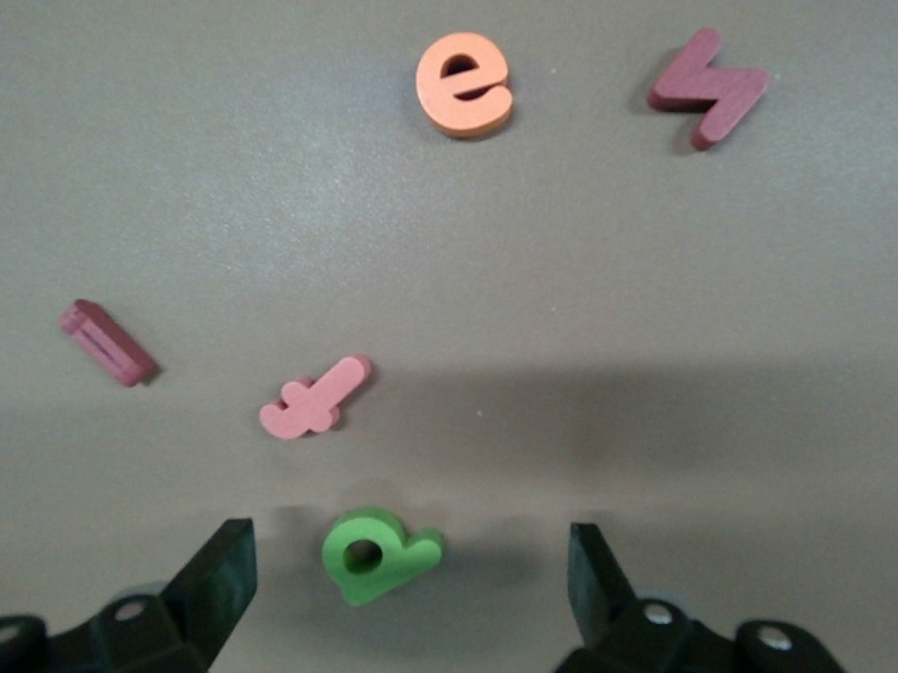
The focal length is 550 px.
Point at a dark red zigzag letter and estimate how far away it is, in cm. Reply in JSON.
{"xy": [709, 93], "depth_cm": 14.4}
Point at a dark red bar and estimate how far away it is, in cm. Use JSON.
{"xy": [105, 341], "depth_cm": 15.5}
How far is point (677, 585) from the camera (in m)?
0.162
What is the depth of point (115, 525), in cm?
16.7
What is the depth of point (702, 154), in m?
0.153
